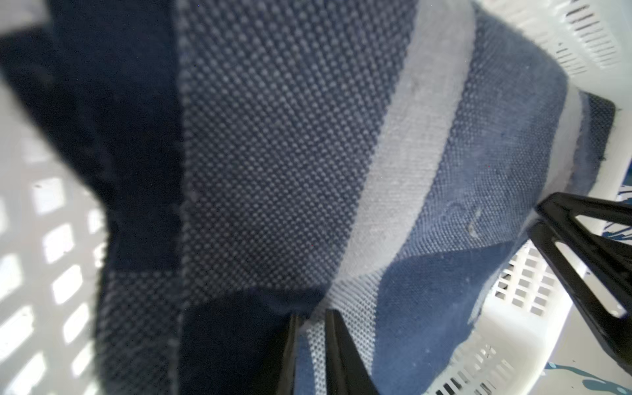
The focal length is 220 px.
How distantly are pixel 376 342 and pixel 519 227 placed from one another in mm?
117

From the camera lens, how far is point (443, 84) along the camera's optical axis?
7.1 cm

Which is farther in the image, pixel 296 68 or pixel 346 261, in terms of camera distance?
pixel 346 261

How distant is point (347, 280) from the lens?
87 millimetres

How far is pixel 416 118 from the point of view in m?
0.071

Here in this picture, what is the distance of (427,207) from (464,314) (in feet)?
0.373

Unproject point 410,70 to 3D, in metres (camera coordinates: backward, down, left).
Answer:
(-0.064, -0.033, -0.028)

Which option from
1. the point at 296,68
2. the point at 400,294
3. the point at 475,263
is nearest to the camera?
the point at 296,68

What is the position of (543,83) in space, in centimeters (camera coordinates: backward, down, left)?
(-10.1, -4.7, -10.6)

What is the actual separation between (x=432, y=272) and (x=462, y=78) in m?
0.084

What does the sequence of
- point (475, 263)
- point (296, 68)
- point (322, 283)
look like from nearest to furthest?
point (296, 68)
point (322, 283)
point (475, 263)

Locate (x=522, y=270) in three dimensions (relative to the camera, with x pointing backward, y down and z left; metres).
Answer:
(-0.212, 0.069, -0.202)

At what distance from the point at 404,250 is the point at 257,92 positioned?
0.083m

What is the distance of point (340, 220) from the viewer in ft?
0.252

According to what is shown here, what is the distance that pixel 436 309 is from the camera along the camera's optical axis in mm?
124

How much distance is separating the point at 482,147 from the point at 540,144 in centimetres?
5.7

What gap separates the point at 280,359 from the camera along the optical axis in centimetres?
6.7

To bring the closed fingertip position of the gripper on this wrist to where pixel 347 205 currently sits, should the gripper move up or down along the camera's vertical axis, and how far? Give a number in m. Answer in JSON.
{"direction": "up", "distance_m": 0.046}

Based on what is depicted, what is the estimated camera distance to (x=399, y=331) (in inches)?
4.44

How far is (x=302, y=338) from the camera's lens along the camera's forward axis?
83mm

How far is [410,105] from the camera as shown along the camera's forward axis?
68 millimetres

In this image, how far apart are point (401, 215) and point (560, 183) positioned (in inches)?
5.53

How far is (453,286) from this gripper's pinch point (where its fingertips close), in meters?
0.086

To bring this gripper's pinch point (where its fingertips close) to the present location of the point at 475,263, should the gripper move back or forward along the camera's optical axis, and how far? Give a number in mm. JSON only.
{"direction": "forward", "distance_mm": 34}

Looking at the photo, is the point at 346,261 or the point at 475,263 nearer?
the point at 346,261

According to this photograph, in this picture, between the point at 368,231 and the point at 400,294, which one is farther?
the point at 400,294

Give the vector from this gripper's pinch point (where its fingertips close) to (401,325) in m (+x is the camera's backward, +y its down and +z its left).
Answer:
(-0.017, 0.012, -0.045)
